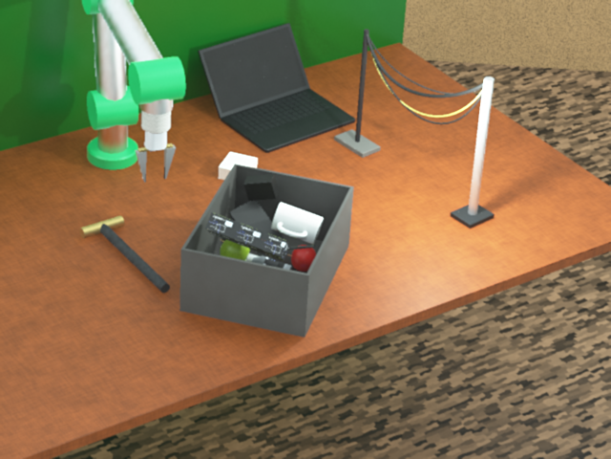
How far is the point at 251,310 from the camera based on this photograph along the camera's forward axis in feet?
13.48

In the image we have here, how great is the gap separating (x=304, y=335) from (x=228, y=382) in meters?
0.24

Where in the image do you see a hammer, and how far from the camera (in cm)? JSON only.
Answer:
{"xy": [124, 249], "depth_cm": 432.6}

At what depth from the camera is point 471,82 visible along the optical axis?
7142 mm

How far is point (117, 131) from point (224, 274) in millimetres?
725

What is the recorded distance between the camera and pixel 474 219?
4.54 metres

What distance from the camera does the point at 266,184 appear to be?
4.32 m

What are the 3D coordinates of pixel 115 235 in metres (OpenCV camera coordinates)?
(-0.457, 0.015, 4.368)

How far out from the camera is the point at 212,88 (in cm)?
489.9

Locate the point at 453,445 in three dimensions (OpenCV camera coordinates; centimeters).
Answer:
(43.2, 62.7, 526.6)

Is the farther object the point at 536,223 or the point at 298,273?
the point at 536,223

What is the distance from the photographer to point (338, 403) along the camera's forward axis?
5.40m

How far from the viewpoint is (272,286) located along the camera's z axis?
4.06 meters

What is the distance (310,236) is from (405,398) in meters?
1.31

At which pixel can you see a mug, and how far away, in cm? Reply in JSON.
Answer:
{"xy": [297, 223], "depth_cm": 425.1}

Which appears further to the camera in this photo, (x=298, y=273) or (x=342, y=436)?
(x=342, y=436)

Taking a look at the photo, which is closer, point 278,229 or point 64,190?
point 278,229

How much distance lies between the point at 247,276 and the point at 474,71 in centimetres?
334.5

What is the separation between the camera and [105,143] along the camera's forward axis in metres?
4.66
